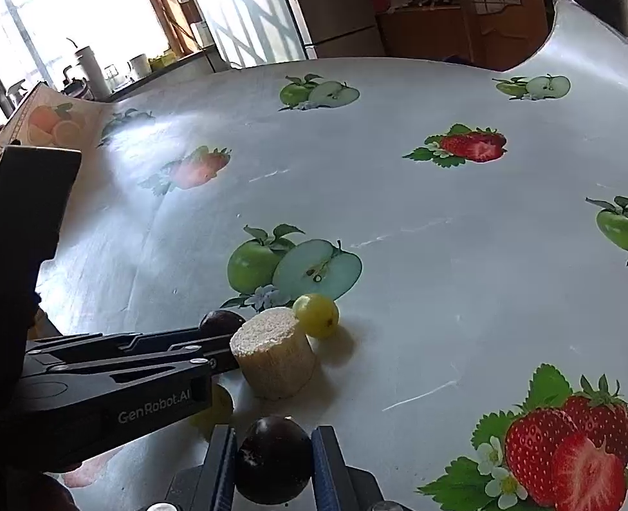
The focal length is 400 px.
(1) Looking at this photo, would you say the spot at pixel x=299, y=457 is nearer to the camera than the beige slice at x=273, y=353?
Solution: yes
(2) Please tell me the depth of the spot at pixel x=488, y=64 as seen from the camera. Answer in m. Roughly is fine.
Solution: about 1.85 meters
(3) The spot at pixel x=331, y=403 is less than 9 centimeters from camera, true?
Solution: no
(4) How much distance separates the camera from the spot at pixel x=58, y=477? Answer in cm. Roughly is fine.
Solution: about 17 centimeters
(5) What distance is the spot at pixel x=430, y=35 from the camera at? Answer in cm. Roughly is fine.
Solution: about 172 centimeters
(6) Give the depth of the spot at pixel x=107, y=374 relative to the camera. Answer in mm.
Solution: about 110 millimeters
